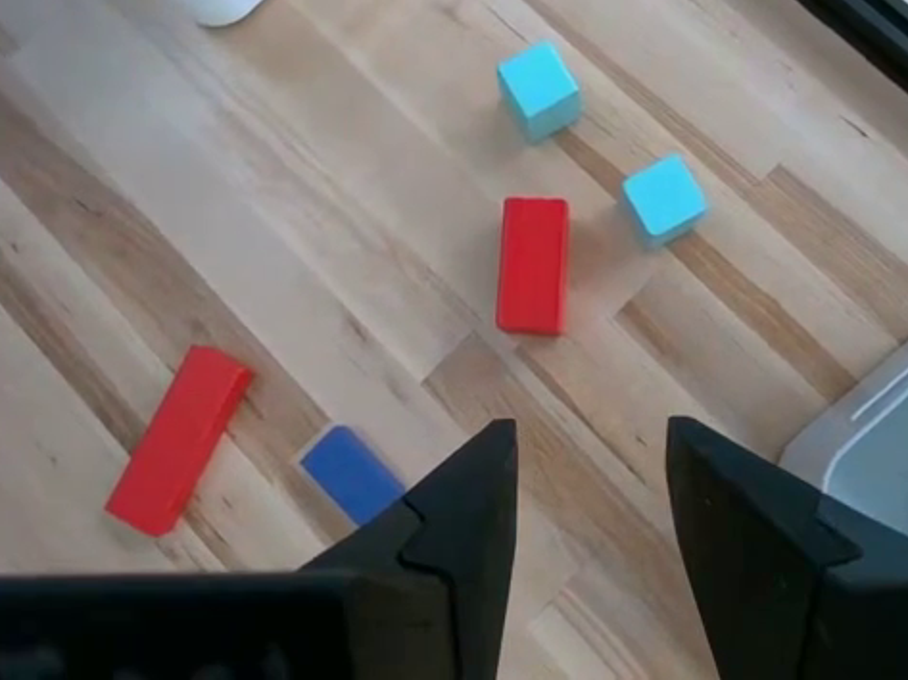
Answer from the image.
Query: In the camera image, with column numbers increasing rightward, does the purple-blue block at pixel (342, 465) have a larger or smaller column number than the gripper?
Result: Smaller
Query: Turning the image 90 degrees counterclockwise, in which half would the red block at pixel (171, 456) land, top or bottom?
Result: Bottom
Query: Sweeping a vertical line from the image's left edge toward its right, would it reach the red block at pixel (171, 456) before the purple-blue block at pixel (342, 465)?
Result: Yes
